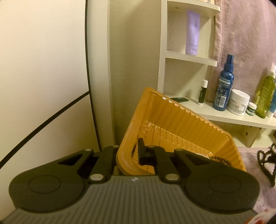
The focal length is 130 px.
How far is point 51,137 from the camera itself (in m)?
0.240

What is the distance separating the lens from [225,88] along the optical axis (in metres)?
0.261

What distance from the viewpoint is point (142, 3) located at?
265 millimetres

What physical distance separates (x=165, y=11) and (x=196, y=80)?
21.4 centimetres

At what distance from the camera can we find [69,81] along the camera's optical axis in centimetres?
28.4

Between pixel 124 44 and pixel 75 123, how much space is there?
266mm

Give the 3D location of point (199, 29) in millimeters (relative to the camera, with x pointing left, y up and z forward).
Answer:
(-177, 216, 262)

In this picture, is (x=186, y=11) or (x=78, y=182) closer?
(x=78, y=182)

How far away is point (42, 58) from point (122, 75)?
0.247 m

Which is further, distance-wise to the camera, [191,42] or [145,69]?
[145,69]

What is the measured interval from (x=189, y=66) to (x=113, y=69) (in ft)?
0.750

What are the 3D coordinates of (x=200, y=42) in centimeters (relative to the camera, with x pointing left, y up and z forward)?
(-18.0, 18.1, 28.1)

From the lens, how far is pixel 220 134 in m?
0.256

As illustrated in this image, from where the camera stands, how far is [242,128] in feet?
1.126

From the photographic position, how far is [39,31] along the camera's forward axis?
0.158 meters

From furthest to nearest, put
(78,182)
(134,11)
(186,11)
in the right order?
(134,11) → (186,11) → (78,182)

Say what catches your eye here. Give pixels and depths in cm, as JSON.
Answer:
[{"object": "orange plastic tray", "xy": [181, 121], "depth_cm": 25.9}]

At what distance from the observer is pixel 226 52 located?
0.257 meters
